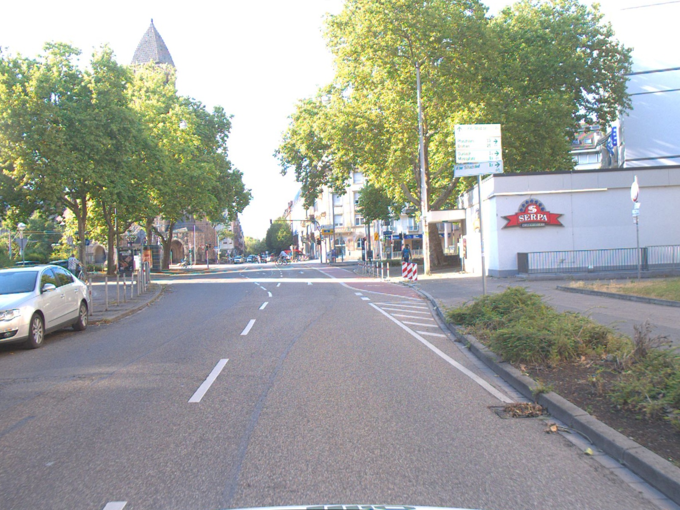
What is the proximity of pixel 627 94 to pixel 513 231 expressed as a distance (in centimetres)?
1756

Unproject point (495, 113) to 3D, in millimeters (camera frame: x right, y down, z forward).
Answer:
(8526, -7430, 37884)

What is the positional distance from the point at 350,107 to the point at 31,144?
21169 mm

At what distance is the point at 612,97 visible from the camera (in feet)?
140

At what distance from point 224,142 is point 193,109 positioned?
196 inches

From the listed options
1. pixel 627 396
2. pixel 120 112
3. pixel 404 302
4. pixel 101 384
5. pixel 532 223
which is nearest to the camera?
pixel 627 396

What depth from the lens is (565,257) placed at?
3078 centimetres

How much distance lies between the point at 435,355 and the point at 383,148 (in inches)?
1117

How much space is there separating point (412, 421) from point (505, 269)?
2543cm

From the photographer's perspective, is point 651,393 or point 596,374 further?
point 596,374

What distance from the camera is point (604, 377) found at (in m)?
7.75

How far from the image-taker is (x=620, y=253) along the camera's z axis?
30755mm

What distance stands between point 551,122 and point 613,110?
7.70 metres

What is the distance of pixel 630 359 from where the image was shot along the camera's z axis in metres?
7.86

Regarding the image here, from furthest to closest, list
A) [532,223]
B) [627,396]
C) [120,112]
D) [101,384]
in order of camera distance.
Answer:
[120,112]
[532,223]
[101,384]
[627,396]

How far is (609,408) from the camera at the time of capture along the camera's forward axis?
20.8 ft

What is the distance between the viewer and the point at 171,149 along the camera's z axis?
221 feet

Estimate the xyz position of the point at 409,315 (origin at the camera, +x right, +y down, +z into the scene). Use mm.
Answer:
(1725, 1434, 17001)

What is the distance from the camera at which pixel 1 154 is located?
4770cm

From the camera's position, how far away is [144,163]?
59169 mm

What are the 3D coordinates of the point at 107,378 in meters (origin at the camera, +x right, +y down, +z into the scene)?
(-3.02, 1.52, 8.85)

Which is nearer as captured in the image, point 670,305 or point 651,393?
point 651,393

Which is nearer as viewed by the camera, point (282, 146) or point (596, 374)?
point (596, 374)
